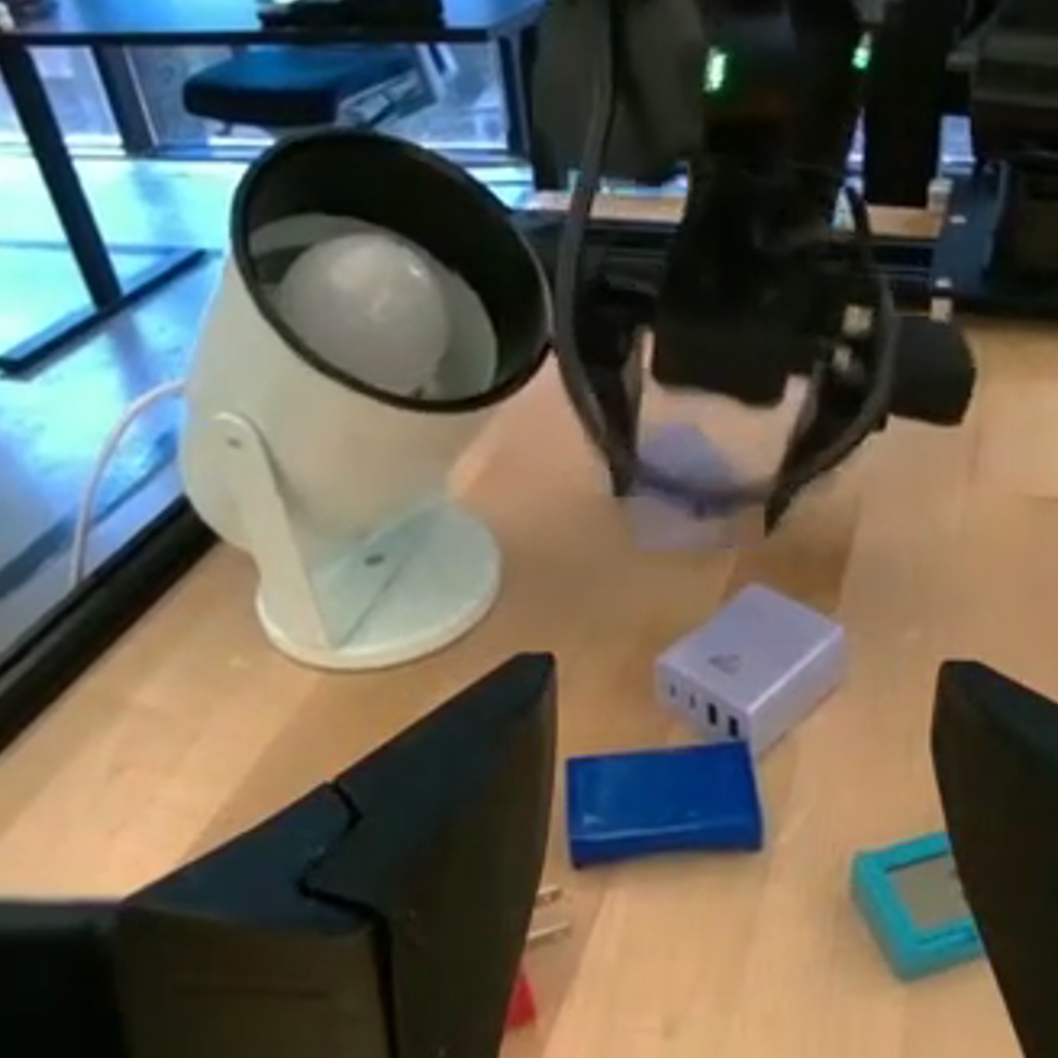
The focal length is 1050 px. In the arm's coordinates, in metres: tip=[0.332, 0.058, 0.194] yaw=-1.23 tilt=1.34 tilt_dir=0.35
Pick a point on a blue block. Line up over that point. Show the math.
Blue block: at (653, 801)
Where the gripper would land: below the image
Gap right in the image ≈ -0.015 m
Gap up in the image ≈ 0.150 m
Image right, in the arm's axes = (cos(yaw), sin(yaw)) = (cos(-1.23), sin(-1.23)) = (0.334, -0.942)
Image up, in the arm's axes = (-sin(yaw), cos(yaw)) = (0.942, 0.334)
Move = gap right × image right + gap up × image up = -0.015 × (0.334, -0.942) + 0.150 × (0.942, 0.334) = (0.136, 0.064) m
New position = tip + move = (0.332, 0.058) + (0.136, 0.064) = (0.468, 0.122) m
Length of the move = √(0.136² + 0.064²) = 0.150 m
Already lined up (within 0.02 m)? 0.150 ≥ 0.02, so no
